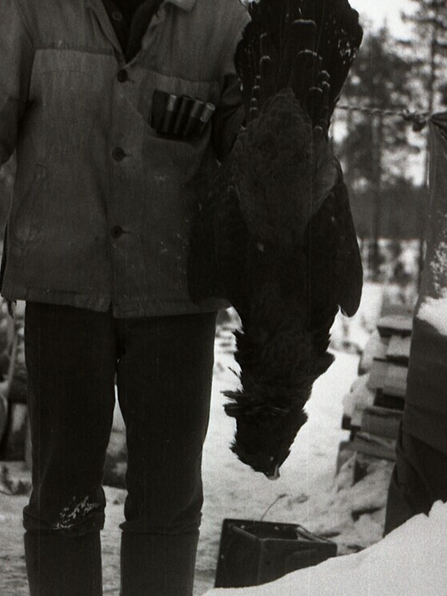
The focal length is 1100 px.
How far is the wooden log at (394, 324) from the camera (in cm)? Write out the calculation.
Opposite edges: (376, 327), (412, 324)
Real span ≈ 22.2 cm
Apparent span = sqrt((412 - 376)^2 + (327 - 324)^2) = 36 px
Distance = focal length * real span / apparent span = 1100 * 22.2 / 36 = 678.3 cm
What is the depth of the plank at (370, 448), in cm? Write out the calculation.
Opposite edges: (350, 439), (395, 449)
Real span ≈ 27.4 cm
Apparent span = sqrt((395 - 350)^2 + (449 - 439)^2) = 46 px
Distance = focal length * real span / apparent span = 1100 * 27.4 / 46 = 655.2 cm
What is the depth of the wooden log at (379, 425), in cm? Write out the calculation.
Opposite edges: (361, 417), (399, 425)
Real span ≈ 22.9 cm
Apparent span = sqrt((399 - 361)^2 + (425 - 417)^2) = 39 px
Distance = focal length * real span / apparent span = 1100 * 22.9 / 39 = 645.9 cm
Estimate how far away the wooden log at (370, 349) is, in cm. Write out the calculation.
Opposite edges: (378, 331), (358, 374)
Real span ≈ 31.7 cm
Apparent span = sqrt((378 - 358)^2 + (374 - 331)^2) = 47 px
Distance = focal length * real span / apparent span = 1100 * 31.7 / 47 = 741.9 cm
